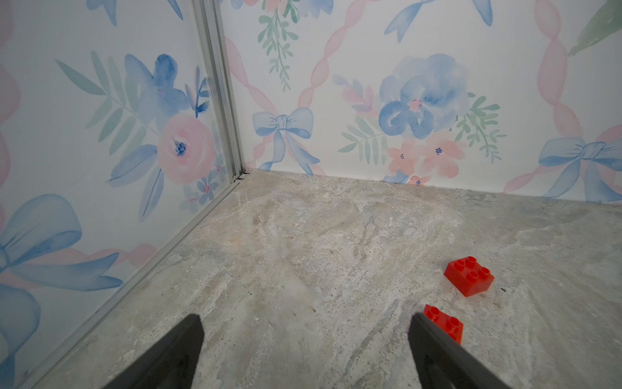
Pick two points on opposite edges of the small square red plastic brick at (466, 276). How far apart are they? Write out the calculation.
Real span ≈ 3.6 cm
Opposite edges: (456, 287), (479, 265)
Apparent span = √((479 − 456)² + (287 − 265)²) = 32 px
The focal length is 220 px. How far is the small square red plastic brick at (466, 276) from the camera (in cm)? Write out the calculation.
Distance = focal length × real span / apparent span = 220 × 3.6 / 32 = 24.8 cm
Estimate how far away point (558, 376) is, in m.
0.18
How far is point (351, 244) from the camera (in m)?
0.31
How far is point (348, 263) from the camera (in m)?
0.28
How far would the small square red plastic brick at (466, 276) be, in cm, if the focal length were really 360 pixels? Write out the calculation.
Distance = focal length × real span / apparent span = 360 × 3.6 / 32 = 40.5 cm
